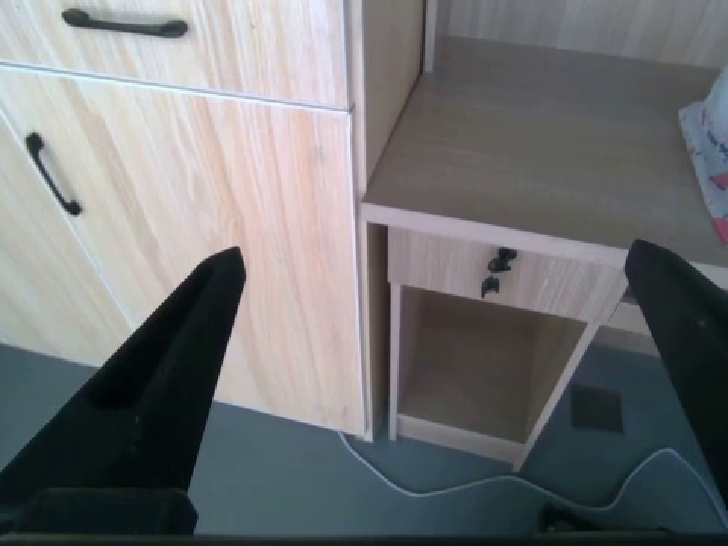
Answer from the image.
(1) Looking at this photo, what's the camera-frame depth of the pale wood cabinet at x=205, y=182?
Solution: Roughly 24.9 inches.
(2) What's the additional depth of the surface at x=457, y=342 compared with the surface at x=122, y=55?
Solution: My estimate is 23.6 inches.
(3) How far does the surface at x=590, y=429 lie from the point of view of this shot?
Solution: Estimated at 42.9 inches.
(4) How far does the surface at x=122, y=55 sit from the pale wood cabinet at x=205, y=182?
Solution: My estimate is 6.4 inches.
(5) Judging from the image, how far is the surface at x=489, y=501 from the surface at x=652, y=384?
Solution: My estimate is 19.4 inches.
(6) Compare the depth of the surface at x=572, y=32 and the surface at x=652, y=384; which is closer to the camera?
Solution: The closer one is the surface at x=572, y=32.
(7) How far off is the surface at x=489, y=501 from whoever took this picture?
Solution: I'd say 40.1 inches.
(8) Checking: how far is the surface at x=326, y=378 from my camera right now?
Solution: Close to 35.9 inches.
